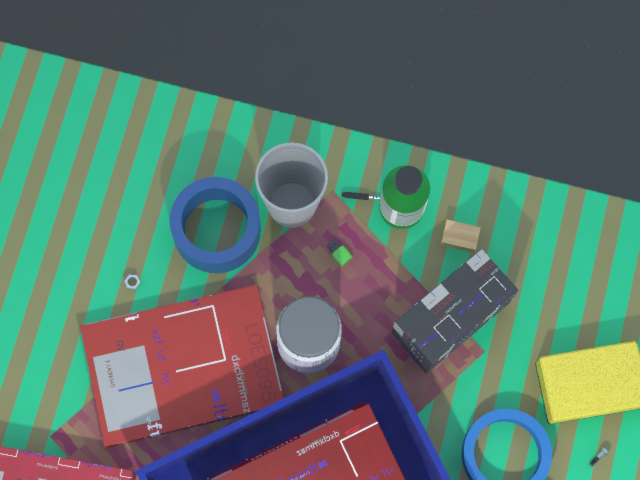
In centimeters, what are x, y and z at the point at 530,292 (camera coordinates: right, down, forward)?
(24.6, 6.1, 165.0)

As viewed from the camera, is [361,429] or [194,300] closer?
[361,429]

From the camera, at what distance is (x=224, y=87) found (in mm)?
2589

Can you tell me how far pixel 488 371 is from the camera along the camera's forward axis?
1626mm

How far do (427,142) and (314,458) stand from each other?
1.15m

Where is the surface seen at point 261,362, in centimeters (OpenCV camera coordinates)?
(-6.7, 14.0, 160.9)

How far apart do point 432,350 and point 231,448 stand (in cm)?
25.4

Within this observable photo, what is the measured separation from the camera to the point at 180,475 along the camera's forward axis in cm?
158.8

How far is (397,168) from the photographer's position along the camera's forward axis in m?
1.60

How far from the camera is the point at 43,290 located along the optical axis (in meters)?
1.64

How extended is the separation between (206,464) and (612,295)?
0.51 m

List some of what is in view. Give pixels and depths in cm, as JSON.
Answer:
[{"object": "cup", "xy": [291, 182], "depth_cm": 167.2}]

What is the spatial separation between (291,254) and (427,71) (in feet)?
3.37

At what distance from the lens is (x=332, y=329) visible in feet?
5.01

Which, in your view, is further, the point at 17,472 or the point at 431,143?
the point at 431,143

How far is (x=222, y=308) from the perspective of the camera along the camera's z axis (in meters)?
1.62

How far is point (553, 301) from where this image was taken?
5.405 feet

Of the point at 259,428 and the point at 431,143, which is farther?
the point at 431,143
